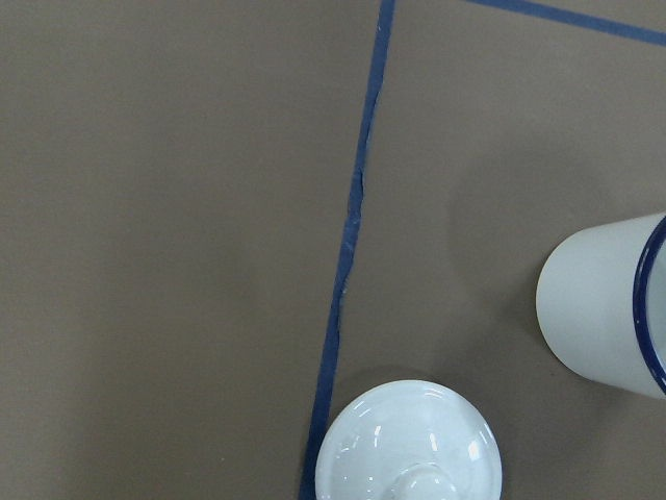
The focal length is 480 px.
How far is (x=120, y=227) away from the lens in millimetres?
278

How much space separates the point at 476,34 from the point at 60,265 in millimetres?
290

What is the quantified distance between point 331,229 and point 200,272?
0.265 feet

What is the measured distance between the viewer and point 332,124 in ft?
0.976

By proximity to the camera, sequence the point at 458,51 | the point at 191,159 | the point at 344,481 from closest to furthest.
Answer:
the point at 344,481 < the point at 191,159 < the point at 458,51

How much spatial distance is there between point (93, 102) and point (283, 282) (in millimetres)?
153

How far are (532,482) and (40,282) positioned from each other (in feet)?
1.018

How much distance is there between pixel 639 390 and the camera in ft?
0.773

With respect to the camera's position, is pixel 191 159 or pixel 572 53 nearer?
pixel 191 159

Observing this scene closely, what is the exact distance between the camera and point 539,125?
1.025ft

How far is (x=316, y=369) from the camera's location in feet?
0.932

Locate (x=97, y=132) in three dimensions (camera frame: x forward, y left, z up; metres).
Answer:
(0.281, 0.137, 0.070)

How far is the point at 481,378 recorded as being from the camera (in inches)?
11.58

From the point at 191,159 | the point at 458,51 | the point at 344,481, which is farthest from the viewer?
the point at 458,51

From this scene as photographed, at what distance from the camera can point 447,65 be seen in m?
0.309

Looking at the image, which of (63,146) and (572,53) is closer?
(63,146)

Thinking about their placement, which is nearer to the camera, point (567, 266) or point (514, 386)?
point (567, 266)

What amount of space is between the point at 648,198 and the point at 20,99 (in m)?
0.394

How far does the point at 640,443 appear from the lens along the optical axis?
11.87 inches

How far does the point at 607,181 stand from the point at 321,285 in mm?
198

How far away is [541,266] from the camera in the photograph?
305 mm

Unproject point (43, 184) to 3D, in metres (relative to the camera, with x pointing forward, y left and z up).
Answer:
(0.276, 0.166, 0.039)

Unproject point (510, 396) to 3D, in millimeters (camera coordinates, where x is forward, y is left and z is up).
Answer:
(295, -108, -87)
